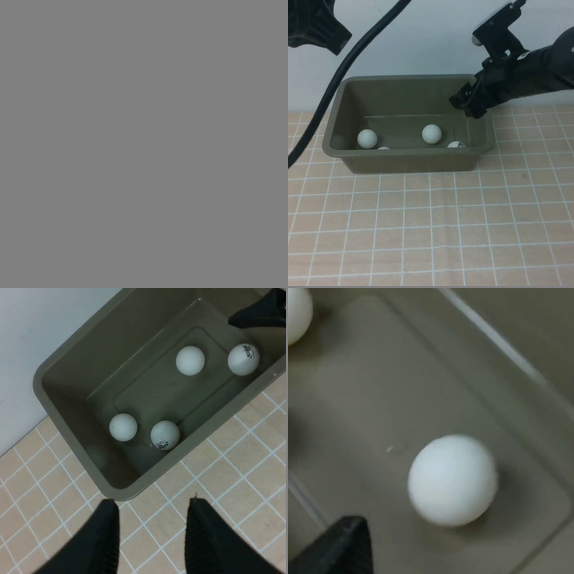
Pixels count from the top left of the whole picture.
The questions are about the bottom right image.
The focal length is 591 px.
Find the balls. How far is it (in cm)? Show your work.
Location: (452, 480)
Edges: (419, 514), (487, 447)
Size in the image = √((487 - 419)² + (514 - 447)²) = 95 px
Physical size ≈ 4.3 cm
Depth = focal length · physical size / size in the image = 591 · 4.3 / 95 = 26.8 cm
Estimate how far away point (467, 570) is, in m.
0.278
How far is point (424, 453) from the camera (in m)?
0.274
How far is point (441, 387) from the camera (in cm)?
32.4
